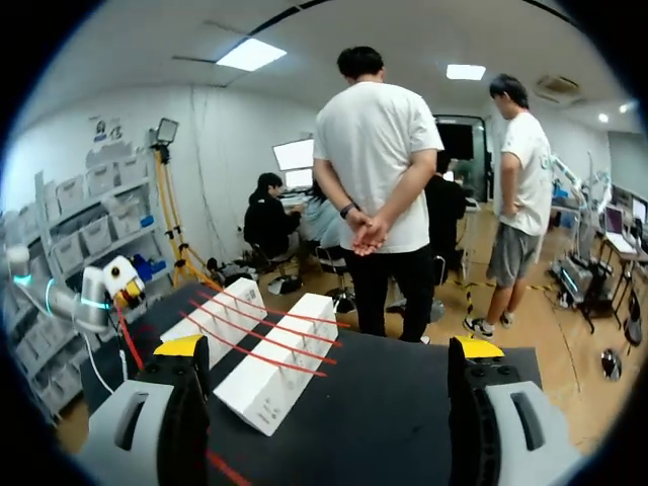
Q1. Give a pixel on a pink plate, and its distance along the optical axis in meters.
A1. Not in view.

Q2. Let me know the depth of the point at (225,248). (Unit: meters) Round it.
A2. 2.7 metres.

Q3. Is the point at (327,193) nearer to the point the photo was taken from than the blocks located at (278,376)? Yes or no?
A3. No.

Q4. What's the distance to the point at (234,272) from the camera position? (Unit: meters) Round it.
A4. 2.1 metres.

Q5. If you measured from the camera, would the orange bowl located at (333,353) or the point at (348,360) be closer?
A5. No orange bowl in view.

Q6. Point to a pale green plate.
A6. No pale green plate visible.

